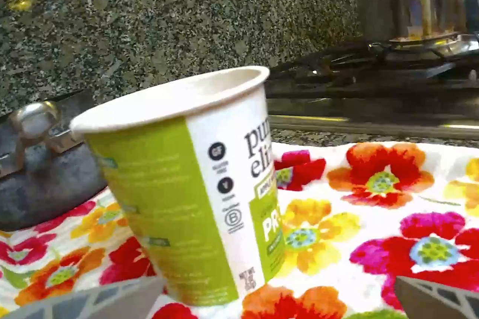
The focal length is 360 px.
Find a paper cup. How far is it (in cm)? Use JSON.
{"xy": [182, 148], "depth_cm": 12.7}
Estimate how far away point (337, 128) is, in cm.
35.4
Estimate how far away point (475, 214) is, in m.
0.179
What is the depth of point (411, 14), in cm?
37.3
